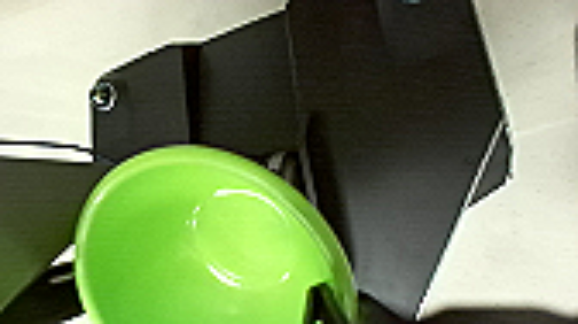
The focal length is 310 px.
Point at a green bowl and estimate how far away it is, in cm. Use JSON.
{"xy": [208, 246], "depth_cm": 17.8}
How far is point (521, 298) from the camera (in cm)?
58.4
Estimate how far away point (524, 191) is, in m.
0.583
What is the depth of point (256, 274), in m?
0.172
